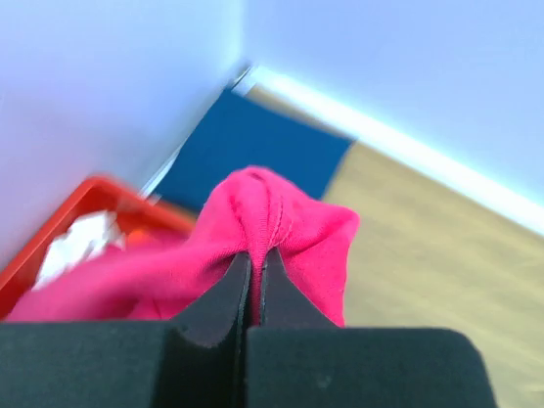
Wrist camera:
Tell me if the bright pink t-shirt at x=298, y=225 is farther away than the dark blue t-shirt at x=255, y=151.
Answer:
No
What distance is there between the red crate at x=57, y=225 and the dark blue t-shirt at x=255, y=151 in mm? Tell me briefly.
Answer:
About 267 millimetres, straight-line.
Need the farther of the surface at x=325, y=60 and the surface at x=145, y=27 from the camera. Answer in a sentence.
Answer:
I'd go with the surface at x=325, y=60.
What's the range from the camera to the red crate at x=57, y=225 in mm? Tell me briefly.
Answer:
Maybe 420 millimetres.
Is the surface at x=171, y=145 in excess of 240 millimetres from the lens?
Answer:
Yes
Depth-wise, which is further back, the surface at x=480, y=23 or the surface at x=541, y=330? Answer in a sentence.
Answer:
It would be the surface at x=541, y=330.
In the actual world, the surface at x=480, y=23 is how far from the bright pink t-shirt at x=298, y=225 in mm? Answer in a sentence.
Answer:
They're about 420 millimetres apart.
